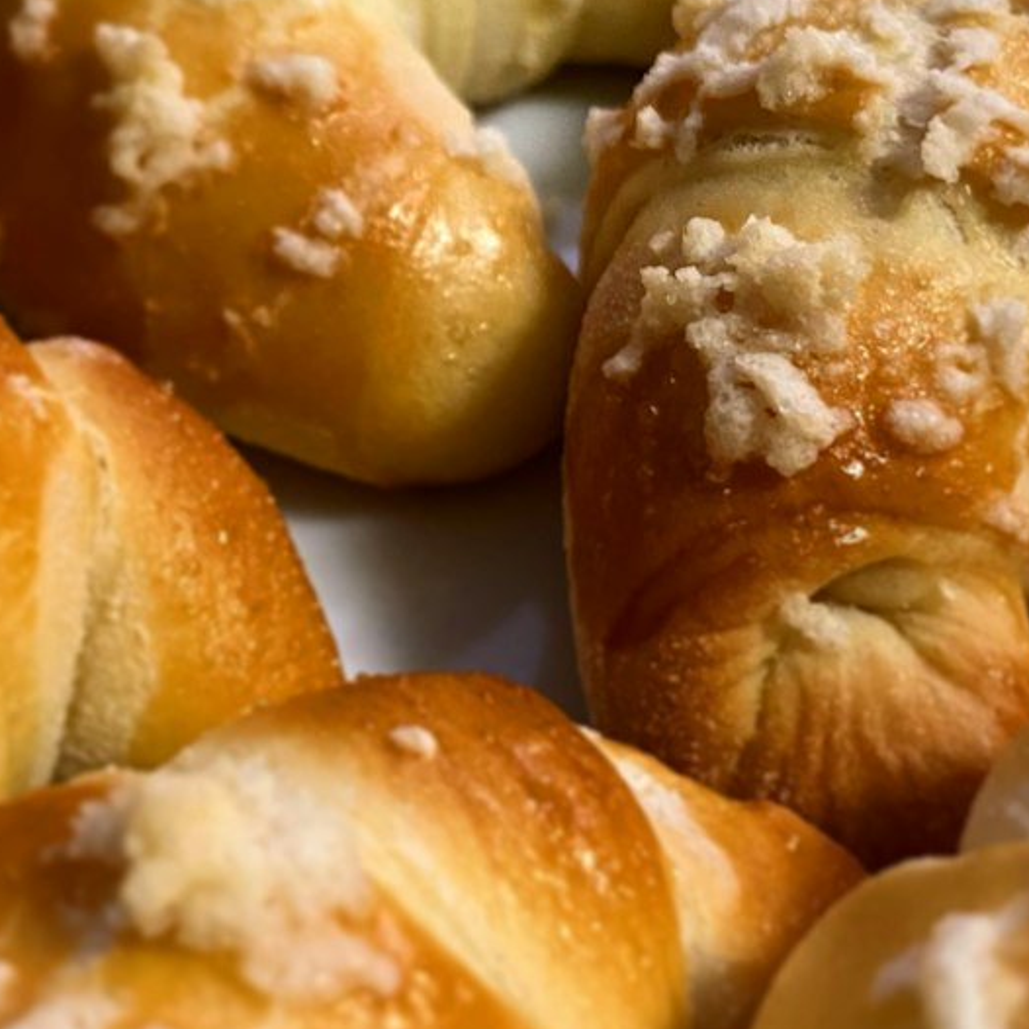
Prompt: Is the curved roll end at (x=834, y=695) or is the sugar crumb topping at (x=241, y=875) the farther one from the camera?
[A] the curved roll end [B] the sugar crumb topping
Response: A

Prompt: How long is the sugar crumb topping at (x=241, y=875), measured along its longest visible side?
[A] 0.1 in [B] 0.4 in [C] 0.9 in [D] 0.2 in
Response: C

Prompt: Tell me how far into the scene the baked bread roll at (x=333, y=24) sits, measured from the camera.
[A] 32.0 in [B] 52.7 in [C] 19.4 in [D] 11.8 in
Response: D

